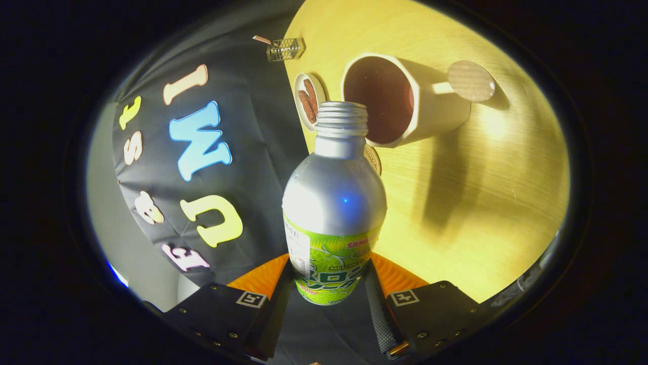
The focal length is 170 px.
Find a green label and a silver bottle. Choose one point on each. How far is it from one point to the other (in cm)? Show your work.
Green label: pixel (329, 257), depth ≈ 8.9 cm
Silver bottle: pixel (334, 194), depth ≈ 7.7 cm
Difference in the image plane ≈ 4.3 cm
Depth difference = 8.9 - 7.7 = 1.2 cm
Straight-line distance = sqrt(difference in the image plane^2 + depth difference^2) = sqrt(4.3^2 + 1.2^2) = 4.5 cm
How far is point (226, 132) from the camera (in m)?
0.608
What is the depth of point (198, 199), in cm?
64.3
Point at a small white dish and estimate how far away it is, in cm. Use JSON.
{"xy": [305, 76], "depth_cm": 33.7}
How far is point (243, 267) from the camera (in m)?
0.785
